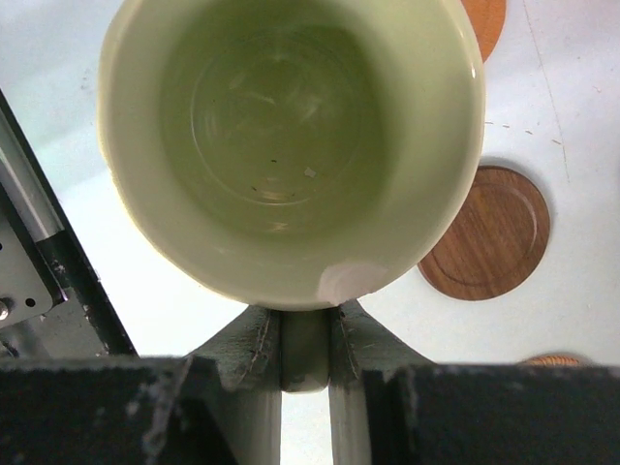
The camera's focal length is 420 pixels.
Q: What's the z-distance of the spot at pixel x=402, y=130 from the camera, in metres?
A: 0.123 metres
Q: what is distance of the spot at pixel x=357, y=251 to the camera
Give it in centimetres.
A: 11.0 centimetres
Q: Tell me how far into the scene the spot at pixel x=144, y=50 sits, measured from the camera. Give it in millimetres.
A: 102 millimetres
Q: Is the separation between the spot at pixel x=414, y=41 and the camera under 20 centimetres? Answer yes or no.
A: Yes
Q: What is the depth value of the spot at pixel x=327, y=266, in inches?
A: 4.3 inches
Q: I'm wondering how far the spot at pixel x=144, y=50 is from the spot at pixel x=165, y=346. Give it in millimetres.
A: 231 millimetres
